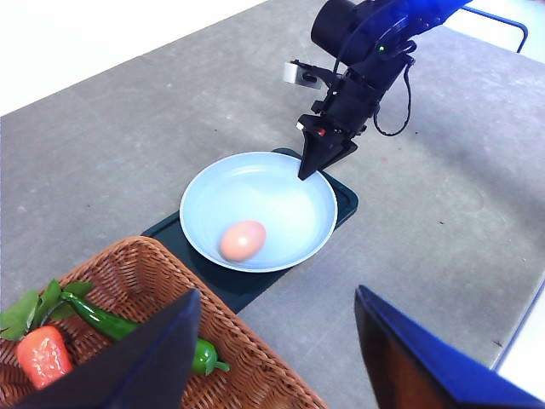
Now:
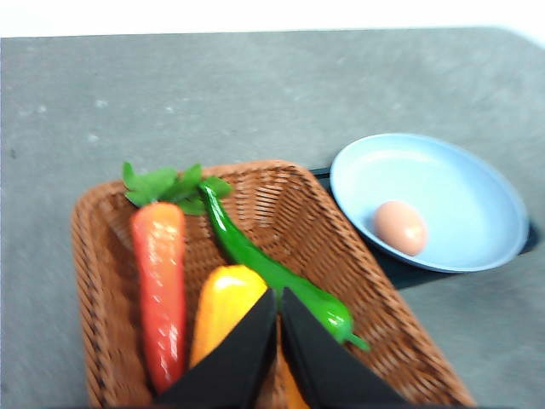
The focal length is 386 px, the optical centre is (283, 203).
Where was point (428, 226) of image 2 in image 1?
[271, 229]
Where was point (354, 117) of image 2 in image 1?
[194, 144]
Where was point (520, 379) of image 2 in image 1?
[353, 325]
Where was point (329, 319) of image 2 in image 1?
[199, 359]
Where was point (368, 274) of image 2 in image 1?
[215, 313]
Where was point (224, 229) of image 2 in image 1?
[98, 320]
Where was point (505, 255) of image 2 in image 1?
[325, 235]
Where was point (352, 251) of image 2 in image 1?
[201, 298]
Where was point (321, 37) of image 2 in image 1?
[145, 63]
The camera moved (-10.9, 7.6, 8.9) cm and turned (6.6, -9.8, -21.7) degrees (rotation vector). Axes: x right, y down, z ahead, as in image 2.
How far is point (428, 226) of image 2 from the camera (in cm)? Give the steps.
In image 1: (271, 229)
Lens distortion: small
With the camera's turn undone = (271, 229) rotated by (-6.6, 9.8, 21.7) degrees = (319, 280)
Disparity in x = 319 − 428 = -109 px
Pixels from centre = 319 − 283 = 36 px
Depth = (focal length × move right − pixels from centre × move ahead) / disparity = (386 × (-10.9) − 36 × 8.9) / (-109) = (-4207.4 − 320.4) / (-109) = -4527.8 / (-109) = 41.5 cm
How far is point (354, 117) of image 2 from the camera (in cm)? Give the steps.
In image 1: (194, 144)
Lens distortion: small
With the camera's turn undone = (194, 144) rotated by (-6.6, 9.8, 21.7) degrees = (280, 173)
Disparity in x = 280 − 354 = -74 px
Pixels from centre = 280 − 283 = -3 px
Depth = (focal length × move right − pixels from centre × move ahead) / disparity = (386 × (-10.9) − (-3) × 8.9) / (-74) = (-4207.4 − (-26.7)) / (-74) = -4180.7 / (-74) = 56.5 cm
